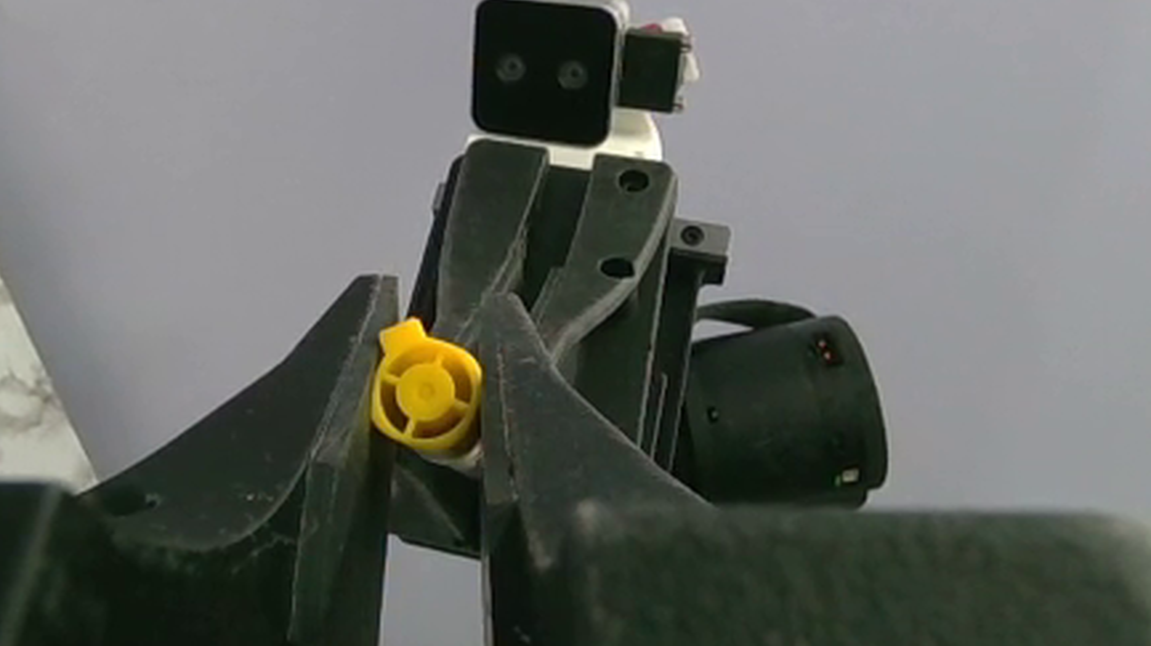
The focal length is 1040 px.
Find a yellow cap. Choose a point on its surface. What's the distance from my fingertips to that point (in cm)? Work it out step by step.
Where the fingertips would meet: pixel (427, 317), depth ≈ 14.9 cm
Yellow cap: pixel (426, 397), depth ≈ 10.9 cm
Forward = object depth − fingertip depth = 10.9 − 14.9 = -4.0 cm
Right of the fingertips ≈ 0.2 cm
Down from the fingertips ≈ 0.3 cm
Distance = √(forward² + right² + down²) = √((-4.0)² + 0.2² + 0.3²) = 4.0 cm
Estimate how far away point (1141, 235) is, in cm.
68.1
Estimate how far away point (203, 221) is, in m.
0.82
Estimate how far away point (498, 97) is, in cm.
30.1
